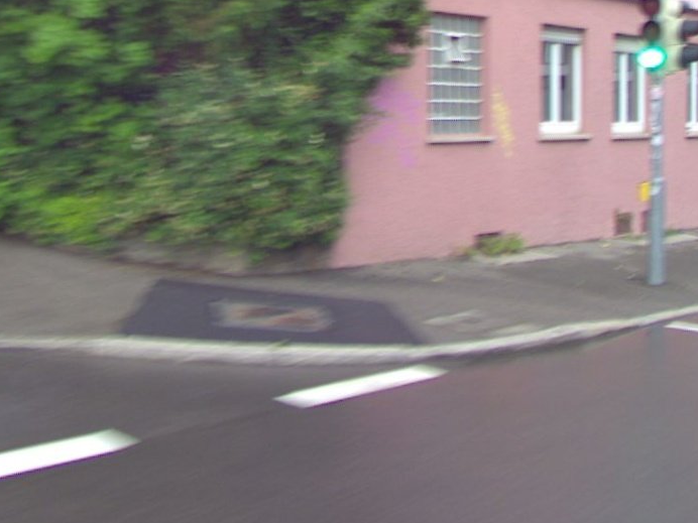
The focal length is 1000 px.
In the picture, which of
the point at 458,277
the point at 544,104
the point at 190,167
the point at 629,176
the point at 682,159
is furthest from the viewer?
the point at 682,159

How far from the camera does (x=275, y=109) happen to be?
971cm

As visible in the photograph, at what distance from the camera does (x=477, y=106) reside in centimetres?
1304

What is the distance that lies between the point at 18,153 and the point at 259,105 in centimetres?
254

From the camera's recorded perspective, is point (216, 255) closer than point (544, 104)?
Yes

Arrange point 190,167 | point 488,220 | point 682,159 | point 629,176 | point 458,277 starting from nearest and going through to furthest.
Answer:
point 190,167
point 458,277
point 488,220
point 629,176
point 682,159

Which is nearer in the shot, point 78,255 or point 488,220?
point 78,255

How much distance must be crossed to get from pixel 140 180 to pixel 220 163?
0.93 m

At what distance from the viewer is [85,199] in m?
9.83

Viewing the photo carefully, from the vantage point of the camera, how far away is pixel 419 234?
12151mm

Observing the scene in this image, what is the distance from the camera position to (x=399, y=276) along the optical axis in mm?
10396

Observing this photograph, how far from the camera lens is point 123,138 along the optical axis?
10950 mm

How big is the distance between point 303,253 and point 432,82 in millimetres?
2895

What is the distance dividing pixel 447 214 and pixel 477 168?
83cm

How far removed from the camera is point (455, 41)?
493 inches

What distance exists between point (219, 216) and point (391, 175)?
2.80m

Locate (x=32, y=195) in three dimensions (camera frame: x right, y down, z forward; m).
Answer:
(-3.14, -0.60, 9.67)

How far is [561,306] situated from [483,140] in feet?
12.6

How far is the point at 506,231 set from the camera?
1358 centimetres

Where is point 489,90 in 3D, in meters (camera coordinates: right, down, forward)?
(1.76, -2.12, 13.21)

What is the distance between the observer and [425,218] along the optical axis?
12.2m

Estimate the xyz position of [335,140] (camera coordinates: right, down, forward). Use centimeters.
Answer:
(-15, -126, 1103)

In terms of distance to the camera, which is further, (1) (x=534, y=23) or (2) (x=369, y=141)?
(1) (x=534, y=23)
